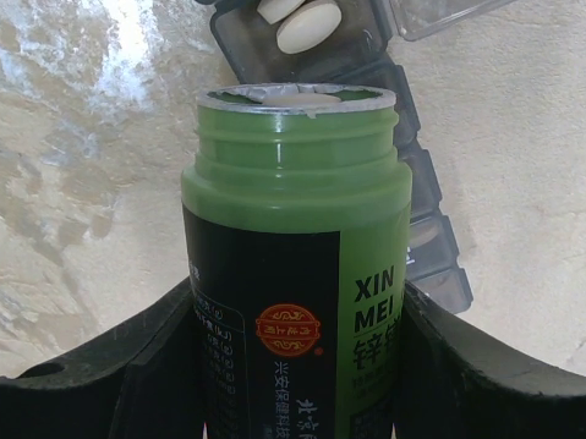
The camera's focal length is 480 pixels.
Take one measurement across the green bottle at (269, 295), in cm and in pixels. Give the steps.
Real size ≈ 4.4 cm
Edge pixels: (195, 295), (401, 295)
Size in pixels = 401 − 195 = 206 px
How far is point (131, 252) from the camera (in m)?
0.187
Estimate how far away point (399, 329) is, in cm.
10.6
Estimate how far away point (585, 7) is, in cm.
13.8
